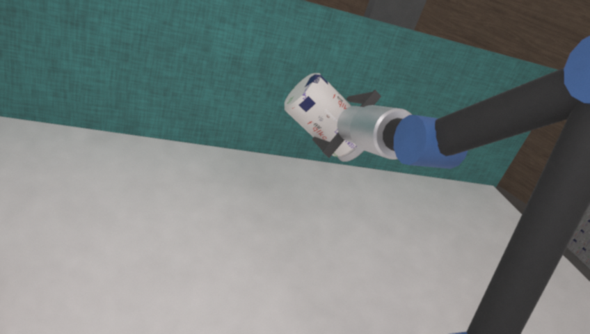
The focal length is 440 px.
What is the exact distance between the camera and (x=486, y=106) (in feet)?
1.36

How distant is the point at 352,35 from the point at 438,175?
0.47m

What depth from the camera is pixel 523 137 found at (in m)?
1.15

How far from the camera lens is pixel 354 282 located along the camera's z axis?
0.72 metres

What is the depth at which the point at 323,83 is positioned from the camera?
71.7 cm

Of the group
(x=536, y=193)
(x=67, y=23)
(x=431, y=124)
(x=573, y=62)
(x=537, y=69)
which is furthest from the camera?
(x=537, y=69)

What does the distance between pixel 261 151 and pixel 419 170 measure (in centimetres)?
41.7

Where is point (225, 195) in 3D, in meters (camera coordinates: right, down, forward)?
(-0.129, 0.053, 0.819)

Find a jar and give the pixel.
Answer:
(320,112)

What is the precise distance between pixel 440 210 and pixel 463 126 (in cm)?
62.2

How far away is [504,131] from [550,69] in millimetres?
788

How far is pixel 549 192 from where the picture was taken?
0.37 m

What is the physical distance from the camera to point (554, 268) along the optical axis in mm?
387

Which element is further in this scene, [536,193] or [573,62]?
[536,193]

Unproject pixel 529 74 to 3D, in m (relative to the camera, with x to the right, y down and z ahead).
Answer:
(0.554, -0.217, 1.044)

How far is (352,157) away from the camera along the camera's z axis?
763mm

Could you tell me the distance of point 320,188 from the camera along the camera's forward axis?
942mm

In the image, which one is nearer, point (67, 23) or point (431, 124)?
point (431, 124)
